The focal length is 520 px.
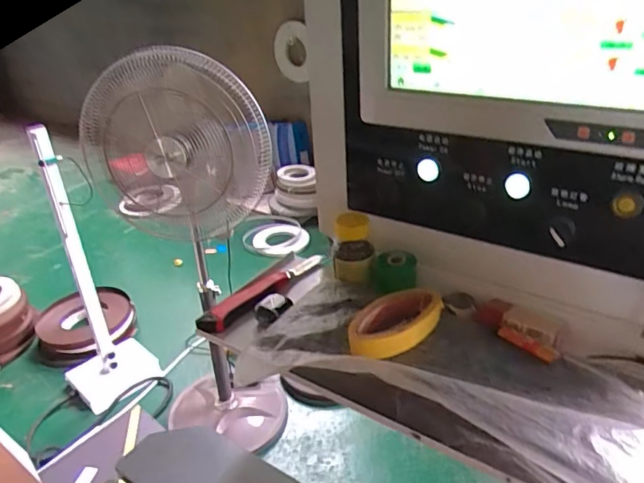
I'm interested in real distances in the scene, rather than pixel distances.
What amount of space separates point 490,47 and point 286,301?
37.6 cm

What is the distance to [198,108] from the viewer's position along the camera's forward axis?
118.5 centimetres

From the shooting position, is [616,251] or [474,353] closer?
[474,353]

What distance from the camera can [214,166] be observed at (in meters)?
1.204

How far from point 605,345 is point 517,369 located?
132 millimetres

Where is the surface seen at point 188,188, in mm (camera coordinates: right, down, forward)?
(-340, -136, 1326)

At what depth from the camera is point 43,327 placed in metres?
2.105

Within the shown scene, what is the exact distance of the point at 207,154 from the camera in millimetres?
1193

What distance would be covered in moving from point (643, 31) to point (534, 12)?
0.102 meters

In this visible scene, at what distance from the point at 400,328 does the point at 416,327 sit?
17mm

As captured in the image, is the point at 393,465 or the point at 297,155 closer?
the point at 393,465

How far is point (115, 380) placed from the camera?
6.364ft

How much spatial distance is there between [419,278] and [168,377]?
5.232 ft

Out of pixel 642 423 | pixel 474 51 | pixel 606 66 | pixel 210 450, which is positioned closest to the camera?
pixel 642 423

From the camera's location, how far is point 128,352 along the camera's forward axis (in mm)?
2001

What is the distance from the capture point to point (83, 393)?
193.5 centimetres

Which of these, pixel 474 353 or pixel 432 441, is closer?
pixel 432 441

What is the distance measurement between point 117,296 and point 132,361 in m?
0.363

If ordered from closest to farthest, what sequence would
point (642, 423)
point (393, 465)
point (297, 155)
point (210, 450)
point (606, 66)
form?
point (642, 423) → point (606, 66) → point (210, 450) → point (393, 465) → point (297, 155)

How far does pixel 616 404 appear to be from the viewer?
0.467 meters

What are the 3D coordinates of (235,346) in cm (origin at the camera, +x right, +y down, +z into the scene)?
(-10.3, 12.5, 62.0)

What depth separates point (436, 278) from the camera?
69.9cm

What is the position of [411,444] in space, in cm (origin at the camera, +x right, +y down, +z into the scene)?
(28.9, 65.4, 167.5)
